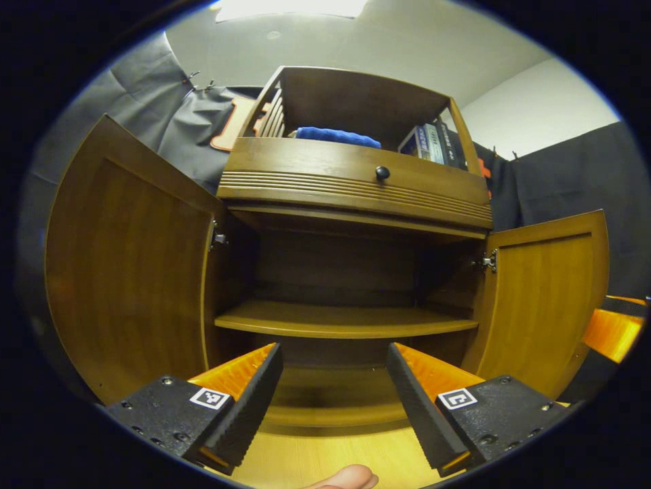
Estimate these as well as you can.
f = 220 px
what is distance of the shoe cabinet near (351, 190) to the camera
A: 36.4 cm B: 16.8 cm
B
The spot at (493, 268) is how far from the camera?
A: 61.8 cm B: 31.5 cm C: 16.0 cm
C
Depth of the soft blue cloth near (338, 136) from the viewer?
A: 5.2 cm B: 10.1 cm C: 19.6 cm D: 37.9 cm
C
camera to the spot at (464, 132) distance pls
A: 30.9 cm B: 21.6 cm
B
In terms of distance to the camera, which is greater: the spot at (230, 137) or the spot at (466, 226)?
A: the spot at (230, 137) B: the spot at (466, 226)
A
How far away does the spot at (340, 276) sit from the point where this was shot?
A: 180.7 cm B: 61.8 cm C: 36.1 cm D: 105.7 cm
C
Is the spot at (357, 220) out past 10 cm from the camera?
A: Yes B: No
A
Can you tell if the spot at (241, 378) is more than 20 cm away from the camera?
A: No B: Yes
A
